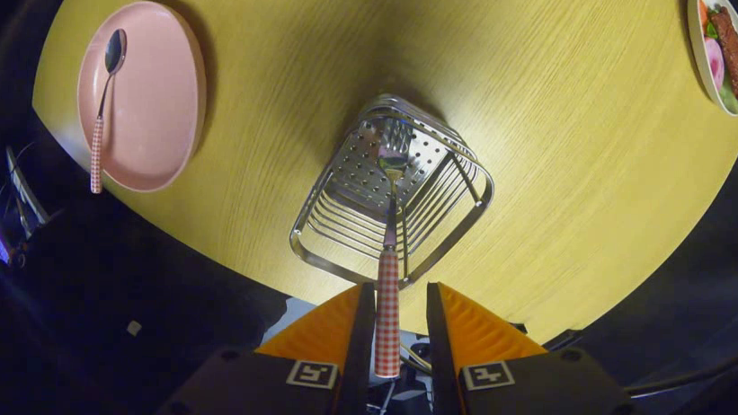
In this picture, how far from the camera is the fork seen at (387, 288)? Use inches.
5.6 in
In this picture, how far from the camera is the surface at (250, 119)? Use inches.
8.7 in
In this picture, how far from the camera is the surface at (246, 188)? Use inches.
10.0 in
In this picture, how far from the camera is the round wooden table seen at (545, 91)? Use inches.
7.1 in
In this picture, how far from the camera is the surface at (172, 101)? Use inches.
8.3 in
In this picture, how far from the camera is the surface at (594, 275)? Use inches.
11.1 in
